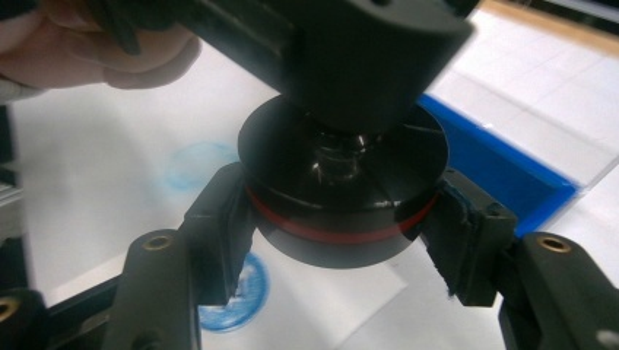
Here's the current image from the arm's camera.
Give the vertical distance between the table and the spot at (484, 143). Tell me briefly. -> The spot at (484, 143) is 1.6 cm above the table.
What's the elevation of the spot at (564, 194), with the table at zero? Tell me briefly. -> The spot at (564, 194) is 1.6 cm above the table.
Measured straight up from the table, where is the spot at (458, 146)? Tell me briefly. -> Measured up from the table, the spot at (458, 146) is at 1.5 cm.
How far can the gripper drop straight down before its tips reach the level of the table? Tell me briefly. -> The fingertips are 7.0 cm off the table.
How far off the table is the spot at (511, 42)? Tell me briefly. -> The spot at (511, 42) is 0.0 cm above the table.
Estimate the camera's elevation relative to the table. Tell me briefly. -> The camera is 15.8 cm above the table.
